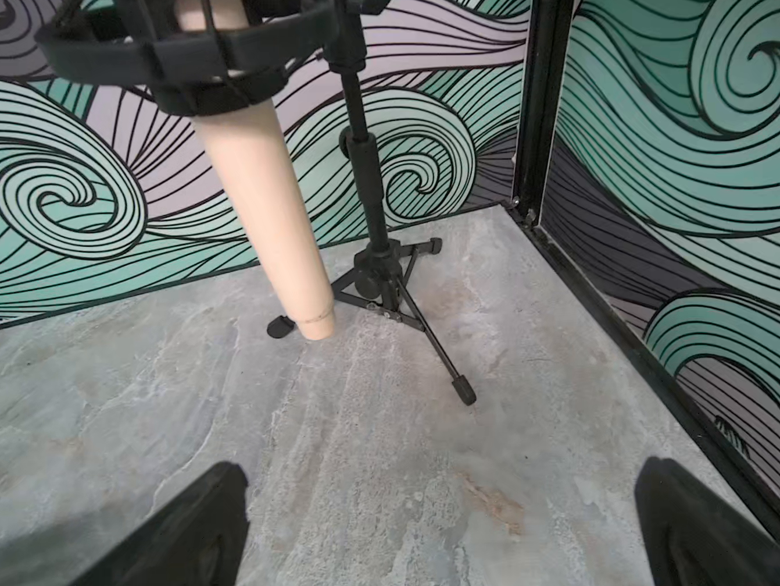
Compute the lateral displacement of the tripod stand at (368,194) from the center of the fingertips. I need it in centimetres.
From here, 5.1 cm left.
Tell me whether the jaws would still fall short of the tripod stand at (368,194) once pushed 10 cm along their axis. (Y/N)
Y
